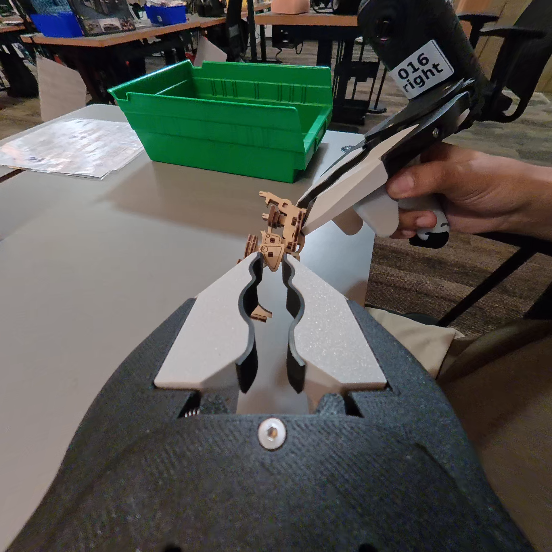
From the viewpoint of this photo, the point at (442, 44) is 6.3in away.
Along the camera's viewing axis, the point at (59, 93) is 72.9in out.
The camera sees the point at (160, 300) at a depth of 9.0in.
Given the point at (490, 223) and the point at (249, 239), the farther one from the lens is the point at (490, 223).
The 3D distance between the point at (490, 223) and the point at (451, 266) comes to 48.3in.
